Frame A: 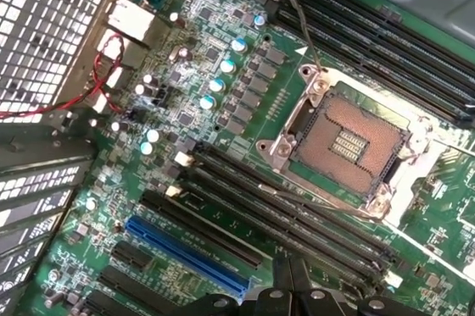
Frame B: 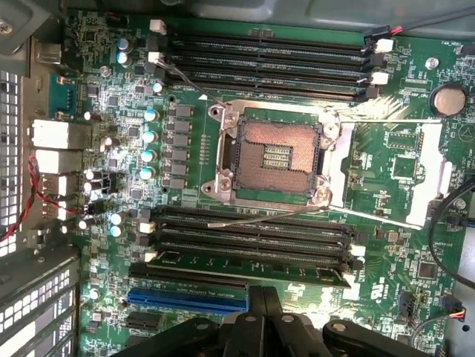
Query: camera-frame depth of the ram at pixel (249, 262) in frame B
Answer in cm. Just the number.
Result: 21.3
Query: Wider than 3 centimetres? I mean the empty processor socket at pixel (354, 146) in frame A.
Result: yep
